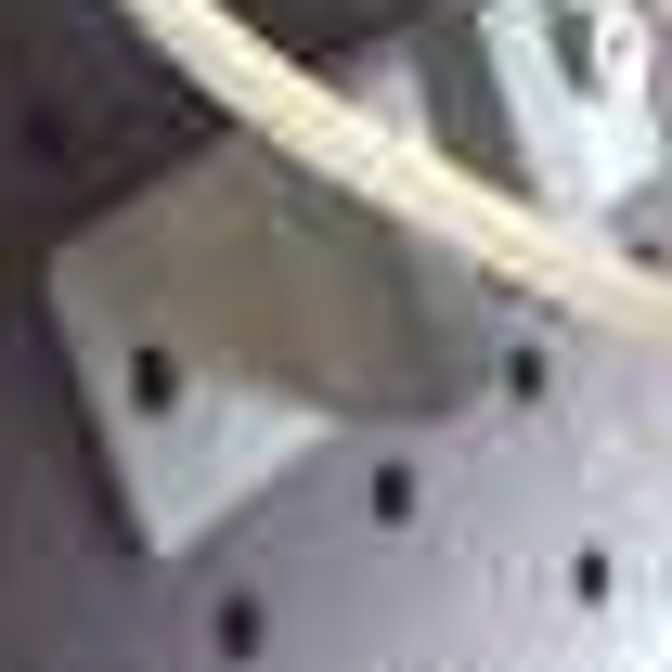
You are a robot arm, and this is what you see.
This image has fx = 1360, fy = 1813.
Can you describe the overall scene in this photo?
A blurry close-up shows a grey, angular fixture with a dark hole in its flat face, resting on a greyish-purple surface dotted with dark holes. A cream-coloured, cable-like strip curves diagonally across the upper part of the view. Another pale angular piece is partly visible at the upper right.
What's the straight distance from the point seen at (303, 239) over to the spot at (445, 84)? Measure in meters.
That's roughly 0.021 m.
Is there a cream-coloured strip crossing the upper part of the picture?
Yes, there is.
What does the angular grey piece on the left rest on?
It rests on a flat surface dotted with dark holes.
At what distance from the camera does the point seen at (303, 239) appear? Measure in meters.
0.155 m.
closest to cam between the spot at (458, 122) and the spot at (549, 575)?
That's the spot at (458, 122).
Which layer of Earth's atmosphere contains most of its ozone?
The stratosphere
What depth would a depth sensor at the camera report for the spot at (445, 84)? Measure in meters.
It's roughly 0.157 m from the lens.
